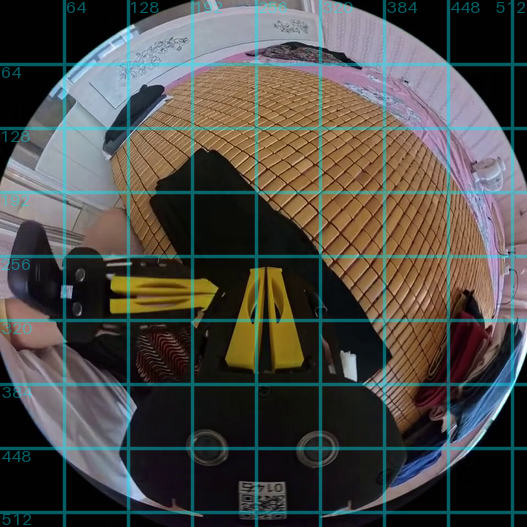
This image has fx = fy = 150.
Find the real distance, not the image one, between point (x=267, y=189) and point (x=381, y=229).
24.7 cm

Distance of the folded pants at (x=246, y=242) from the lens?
26.9 cm

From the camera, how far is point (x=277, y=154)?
28.7 cm

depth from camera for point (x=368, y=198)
26.7 cm

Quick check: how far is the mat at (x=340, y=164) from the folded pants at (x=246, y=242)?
28.0 cm

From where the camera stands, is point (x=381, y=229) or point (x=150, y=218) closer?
Point (x=381, y=229)

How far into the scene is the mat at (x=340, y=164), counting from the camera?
27.9 cm

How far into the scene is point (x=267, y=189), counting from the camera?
27.9 cm

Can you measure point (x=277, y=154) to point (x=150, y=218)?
33.0 cm

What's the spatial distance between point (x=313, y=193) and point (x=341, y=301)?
21.2 cm

